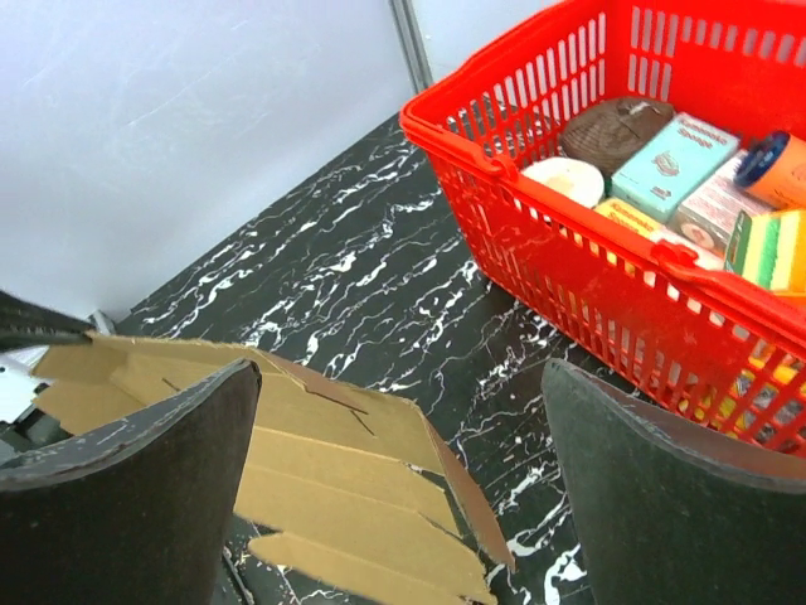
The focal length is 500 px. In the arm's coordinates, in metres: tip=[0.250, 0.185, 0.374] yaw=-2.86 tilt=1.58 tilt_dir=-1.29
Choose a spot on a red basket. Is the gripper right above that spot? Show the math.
Red basket: at (698, 337)
Spot straight below the gripper: (519, 600)
Error right in the picture: about 0.156 m
Error up in the picture: about 0.121 m
Picture right, in the arm's axes = (cos(yaw), sin(yaw)) = (cos(-2.86), sin(-2.86)) = (-0.961, -0.278)
Picture up, in the arm's axes = (-sin(yaw), cos(yaw)) = (0.278, -0.961)
Move = error right * picture right + error up * picture up = 0.156 * (-0.961, -0.278) + 0.121 * (0.278, -0.961) = (-0.116, -0.160) m
Target = tip + move = (0.250, 0.185) + (-0.116, -0.160) = (0.134, 0.025) m
Distance to move = sqrt((-0.116)^2 + (-0.160)^2) = 0.198 m
Lined up (within 0.02 m)? 0.198 >= 0.02, so no
